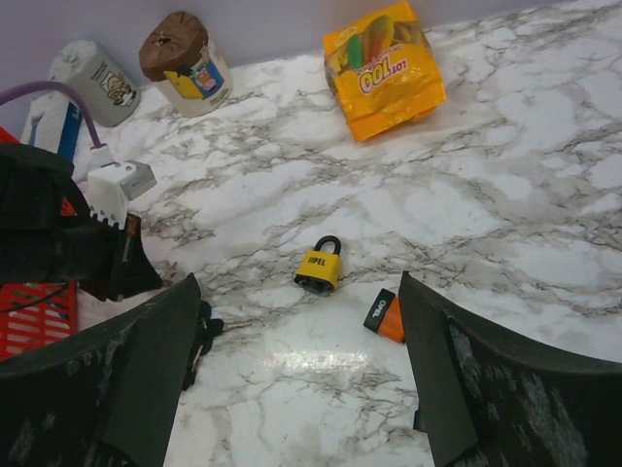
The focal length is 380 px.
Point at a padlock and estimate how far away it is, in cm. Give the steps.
Pixel: (318, 272)
Edges: (313, 291), (327, 236)
Apparent size = sqrt((327 - 313)^2 + (291 - 236)^2) = 57 px
Real size: about 7.1 cm
Depth = focal length * real size / apparent size = 380 * 7.1 / 57 = 47.3 cm
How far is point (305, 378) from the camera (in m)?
0.418
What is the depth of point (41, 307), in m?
0.497
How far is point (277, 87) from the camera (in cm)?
62.4
